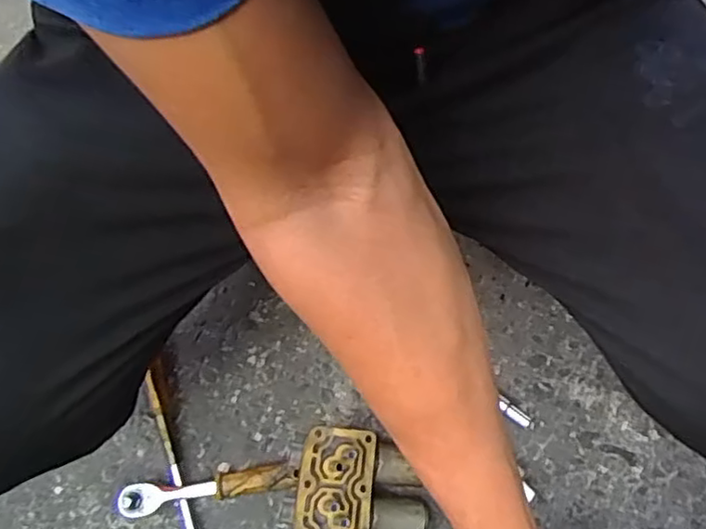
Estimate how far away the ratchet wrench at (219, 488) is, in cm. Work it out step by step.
Edges: (116, 505), (296, 468)
Real size across the line of sight ≈ 17.8 cm
Size in the image = √((296 − 116)² + (505 − 468)²) = 184 px
Focal length ≈ 640 px
Distance = focal length × real size / size in the image = 640 × 17.8 / 184 = 61.9 cm
